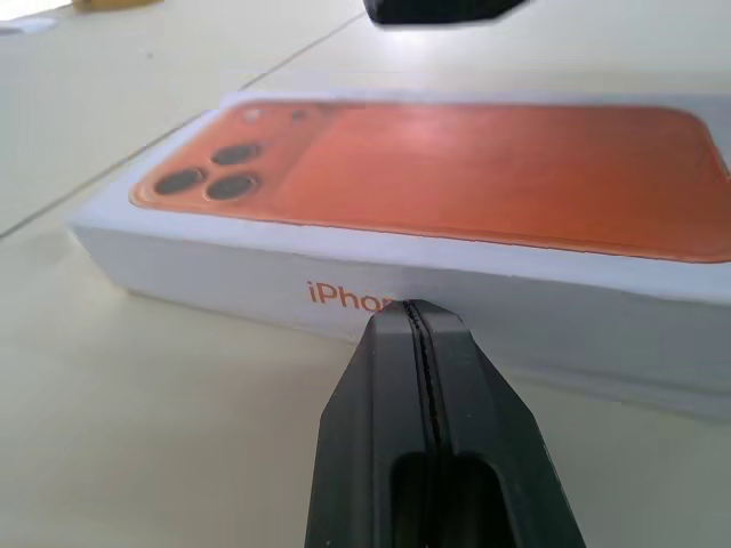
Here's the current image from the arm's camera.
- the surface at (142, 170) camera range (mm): 135
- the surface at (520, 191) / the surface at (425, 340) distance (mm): 54
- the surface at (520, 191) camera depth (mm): 109
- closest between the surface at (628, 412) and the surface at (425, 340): surface at (425, 340)
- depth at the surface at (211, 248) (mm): 110
